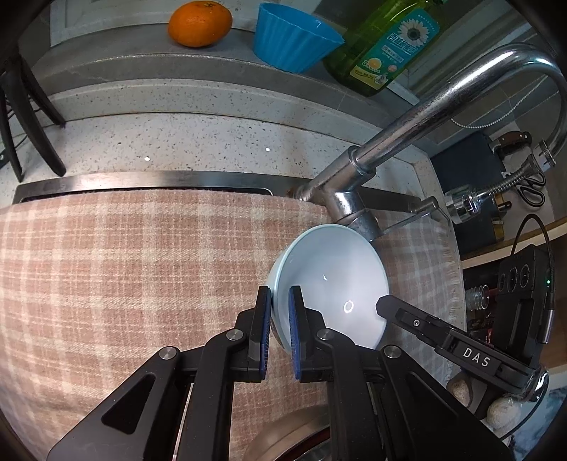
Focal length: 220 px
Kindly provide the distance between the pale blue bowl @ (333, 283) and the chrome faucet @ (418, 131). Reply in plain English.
They're about 0.140 m apart.

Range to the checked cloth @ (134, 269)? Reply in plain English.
The depth is 0.145 m.

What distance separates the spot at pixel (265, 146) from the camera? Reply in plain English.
0.272 m or so.

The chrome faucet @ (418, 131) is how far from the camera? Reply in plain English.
Its depth is about 0.124 m.

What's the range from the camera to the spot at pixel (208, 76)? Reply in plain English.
0.199 m from the camera.

